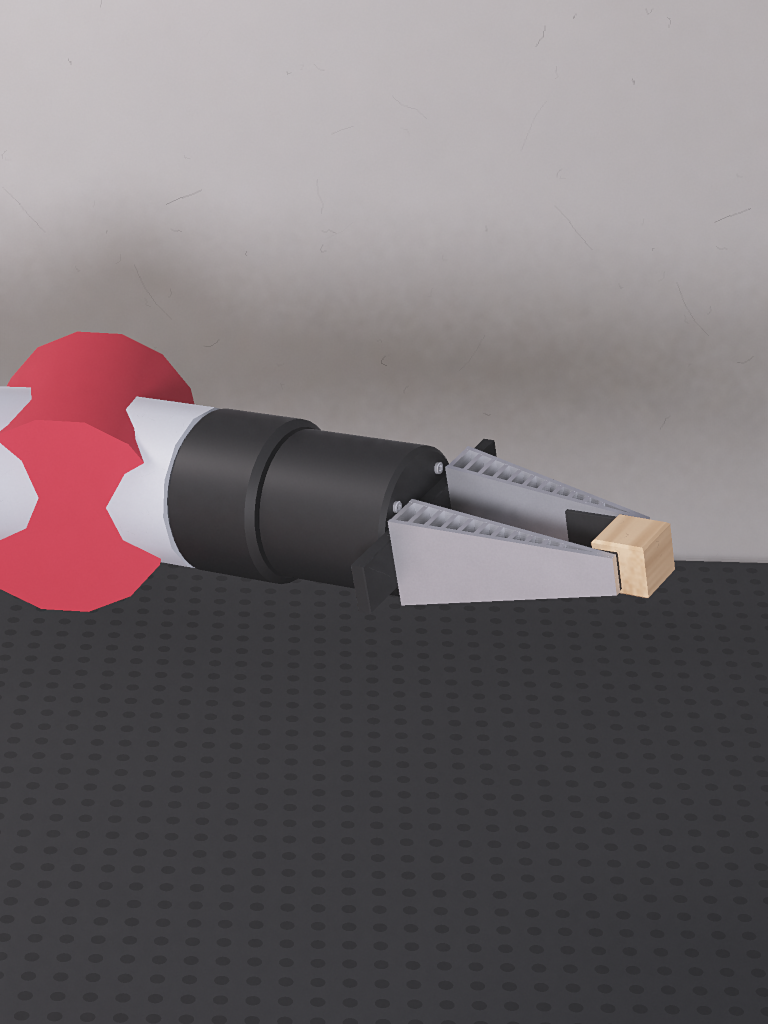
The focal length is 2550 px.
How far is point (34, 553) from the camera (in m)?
1.097
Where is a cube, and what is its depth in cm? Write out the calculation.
Position in the image: (639, 552)
Edge pixels: (610, 523), (665, 578)
Span in the image = sqrt((665 - 610)^2 + (578 - 523)^2) = 78 px
Actual span ≈ 3.0 cm
Depth = focal length * actual span / span in the image = 2550 * 3.0 / 78 = 98.1 cm
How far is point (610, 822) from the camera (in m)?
1.335
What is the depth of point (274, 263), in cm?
153.6
